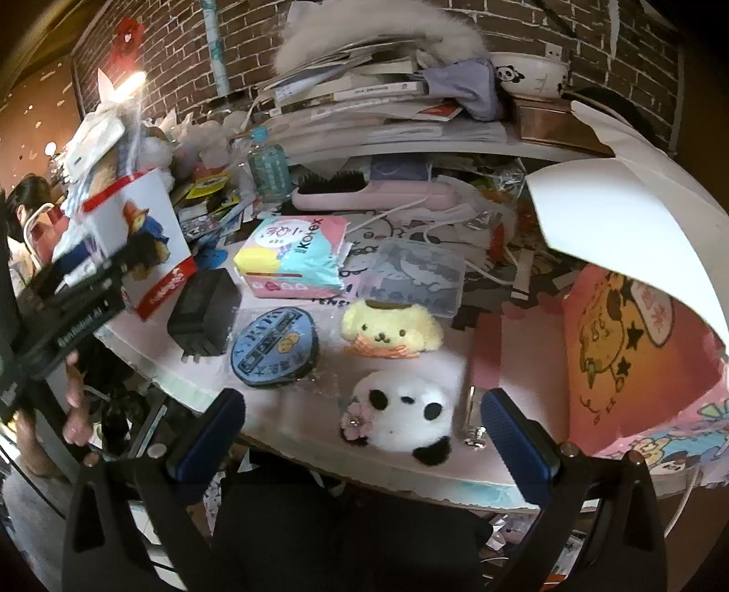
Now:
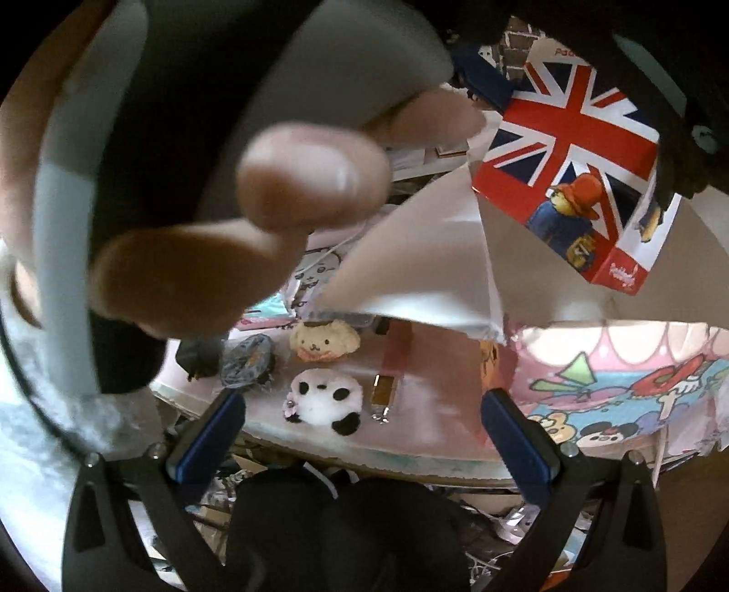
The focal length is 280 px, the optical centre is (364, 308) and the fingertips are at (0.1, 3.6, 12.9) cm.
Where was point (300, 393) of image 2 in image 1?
[373, 407]
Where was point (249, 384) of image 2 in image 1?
[283, 380]
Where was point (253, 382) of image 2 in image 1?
[288, 378]
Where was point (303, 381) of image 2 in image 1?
[375, 389]
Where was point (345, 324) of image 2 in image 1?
[426, 312]
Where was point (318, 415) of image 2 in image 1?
[399, 440]
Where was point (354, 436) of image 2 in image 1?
[441, 466]
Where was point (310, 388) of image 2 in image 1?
[390, 401]
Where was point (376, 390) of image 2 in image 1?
[472, 407]
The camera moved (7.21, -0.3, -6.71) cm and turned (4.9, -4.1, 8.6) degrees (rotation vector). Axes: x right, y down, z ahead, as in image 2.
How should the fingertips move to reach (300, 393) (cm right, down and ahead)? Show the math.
Match in image 1: (373, 407)
Lens distortion: small
Corrected for the turn = (373, 407) rotated by (-4.9, 4.1, -8.6) degrees = (411, 431)
Disparity in x = 411 - 300 = 111 px
Pixels from centre = 411 - 364 = 47 px
Depth = (focal length * move right - pixels from centre * move ahead) / disparity = (280 * 7.21 - 47 * (-6.71)) / 111 = (2018.8 - (-315.37)) / 111 = 2334.17 / 111 = 21.0 cm
Right of the camera ≈ -5.1 cm
Down from the camera ≈ 6.7 cm
Offset = (right, down, depth) - fingertips = (-5.1, 6.7, 21.0) - (0.1, 3.6, 12.9) = (-5.2, 3.1, 8.1) cm
Is that point where the fingertips would close? no
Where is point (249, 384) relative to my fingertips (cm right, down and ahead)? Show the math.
Match in image 1: (283, 380)
Lens distortion: too large to triangulate
Estimated depth ≈ 23.2 cm
Right of the camera ≈ -10.4 cm
Down from the camera ≈ 6.8 cm
Offset = (right, down, depth) - fingertips = (-10.4, 6.8, 23.2) - (0.1, 3.6, 12.9) = (-10.5, 3.2, 10.3) cm
Is that point where the fingertips would close? no
